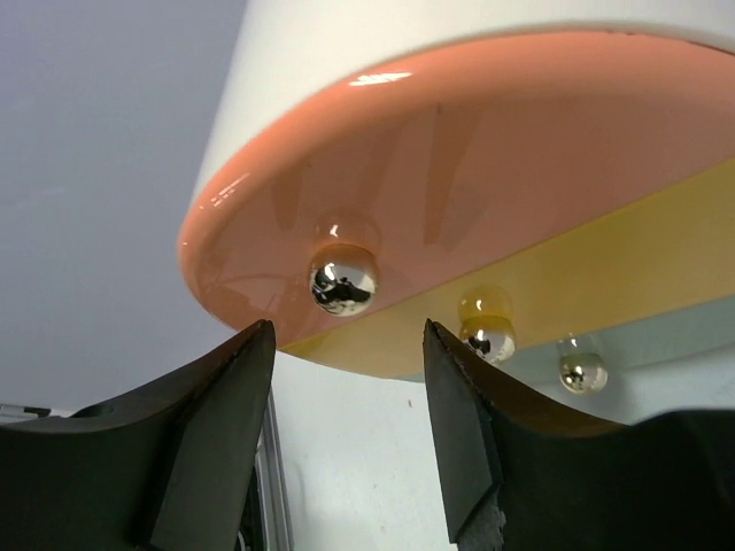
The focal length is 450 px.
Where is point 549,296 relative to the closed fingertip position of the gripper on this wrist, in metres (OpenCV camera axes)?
(0.074, -0.011, 0.017)

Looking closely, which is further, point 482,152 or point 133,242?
point 133,242

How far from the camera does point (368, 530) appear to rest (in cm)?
38.6

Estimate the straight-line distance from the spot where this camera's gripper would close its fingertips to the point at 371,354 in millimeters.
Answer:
84

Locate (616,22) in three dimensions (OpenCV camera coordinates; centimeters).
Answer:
(4.8, -5.0, 8.5)

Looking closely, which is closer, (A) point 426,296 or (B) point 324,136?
(B) point 324,136

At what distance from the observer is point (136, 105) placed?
447 mm

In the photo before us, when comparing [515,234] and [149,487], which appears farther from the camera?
[515,234]

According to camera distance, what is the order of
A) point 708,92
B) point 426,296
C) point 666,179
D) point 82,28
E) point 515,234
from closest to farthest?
point 708,92 → point 666,179 → point 515,234 → point 426,296 → point 82,28

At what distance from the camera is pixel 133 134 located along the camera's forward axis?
0.47 meters

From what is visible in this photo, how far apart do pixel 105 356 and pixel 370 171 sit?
69.3 centimetres

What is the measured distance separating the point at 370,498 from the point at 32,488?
1.279 feet

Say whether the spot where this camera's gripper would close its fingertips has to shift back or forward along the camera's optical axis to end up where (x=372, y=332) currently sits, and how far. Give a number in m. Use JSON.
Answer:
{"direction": "forward", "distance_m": 0.056}

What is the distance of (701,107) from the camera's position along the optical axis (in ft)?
0.30

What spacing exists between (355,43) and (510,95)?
3.6cm

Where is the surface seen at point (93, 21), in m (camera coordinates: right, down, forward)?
(-0.242, -0.231, 0.392)

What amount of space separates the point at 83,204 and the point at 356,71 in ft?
1.70

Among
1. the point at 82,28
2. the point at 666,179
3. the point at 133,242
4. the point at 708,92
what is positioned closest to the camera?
the point at 708,92

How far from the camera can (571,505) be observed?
0.165 ft

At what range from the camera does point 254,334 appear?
0.13 meters

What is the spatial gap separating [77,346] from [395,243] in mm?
663

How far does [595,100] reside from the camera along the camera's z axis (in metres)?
0.09

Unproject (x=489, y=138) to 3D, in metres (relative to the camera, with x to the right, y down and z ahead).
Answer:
(0.028, -0.033, 0.101)

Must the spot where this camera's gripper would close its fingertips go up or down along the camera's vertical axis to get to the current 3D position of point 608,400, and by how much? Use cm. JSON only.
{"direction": "down", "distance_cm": 5.4}

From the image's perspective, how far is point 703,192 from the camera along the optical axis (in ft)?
0.37

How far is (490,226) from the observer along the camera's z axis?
13.0cm

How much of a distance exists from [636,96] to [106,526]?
4.63 inches
